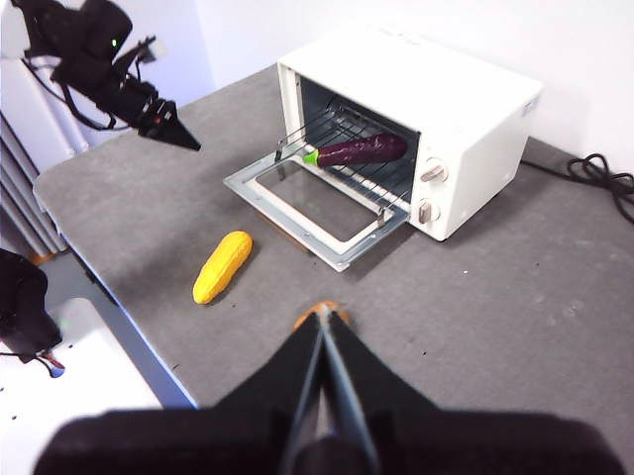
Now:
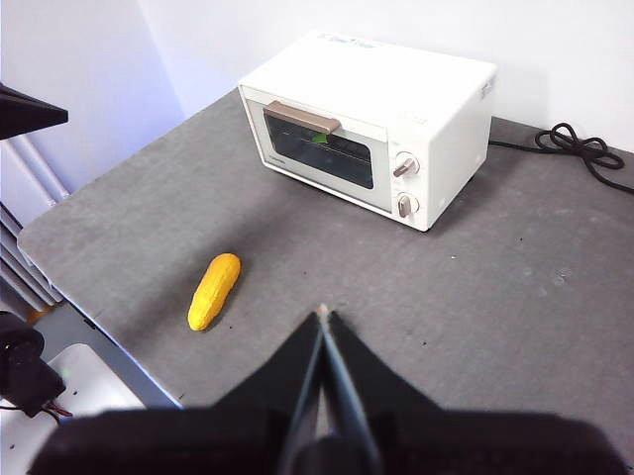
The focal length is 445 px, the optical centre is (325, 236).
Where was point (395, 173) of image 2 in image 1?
[422, 178]
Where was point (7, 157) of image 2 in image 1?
[33, 100]
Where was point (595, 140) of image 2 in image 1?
[627, 175]
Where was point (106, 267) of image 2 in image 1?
[118, 226]
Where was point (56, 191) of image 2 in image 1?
[77, 140]
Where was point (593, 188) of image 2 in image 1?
[618, 224]
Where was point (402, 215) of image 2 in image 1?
[421, 221]
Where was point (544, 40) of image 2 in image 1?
[594, 66]
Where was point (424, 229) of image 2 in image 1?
[440, 238]
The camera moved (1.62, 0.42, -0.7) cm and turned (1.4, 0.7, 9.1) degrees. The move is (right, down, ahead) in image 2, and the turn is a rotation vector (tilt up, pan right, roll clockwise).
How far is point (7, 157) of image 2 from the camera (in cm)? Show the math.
Same point in image 1: (33, 100)
Lens distortion: small
With the camera's turn undone = (33, 100) rotated by (-1.4, -0.7, -9.1) degrees = (10, 159)
Shift in x = 10 − 7 = 3 px, too small to triangulate
Estimated depth ≈ 135.4 cm
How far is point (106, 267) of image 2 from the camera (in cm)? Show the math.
Same point in image 1: (118, 226)
Lens distortion: small
With the camera's turn undone = (118, 226) rotated by (-1.4, -0.7, -9.1) degrees = (113, 270)
Shift in x = 113 − 106 = 7 px, too small to triangulate
Estimated depth ≈ 77.3 cm
